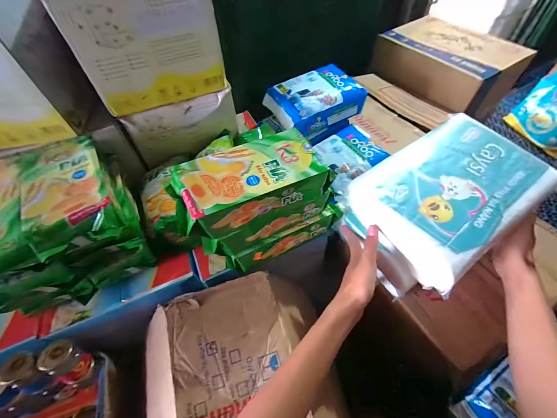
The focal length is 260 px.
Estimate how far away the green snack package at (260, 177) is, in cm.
40.7
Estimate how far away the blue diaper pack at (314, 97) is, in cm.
70.6
